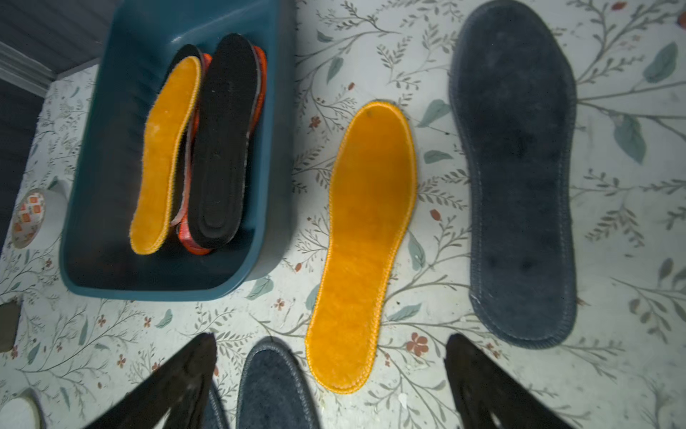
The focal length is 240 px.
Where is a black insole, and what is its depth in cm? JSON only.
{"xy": [229, 90], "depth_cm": 27.7}
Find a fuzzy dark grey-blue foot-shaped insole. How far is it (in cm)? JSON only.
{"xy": [513, 90], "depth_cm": 19.4}
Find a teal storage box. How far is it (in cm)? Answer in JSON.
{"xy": [153, 25], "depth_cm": 32.8}
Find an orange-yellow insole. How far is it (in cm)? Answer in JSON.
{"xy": [372, 192], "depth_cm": 21.7}
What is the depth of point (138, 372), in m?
0.271
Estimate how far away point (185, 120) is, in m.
0.277
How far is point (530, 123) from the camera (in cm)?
18.5
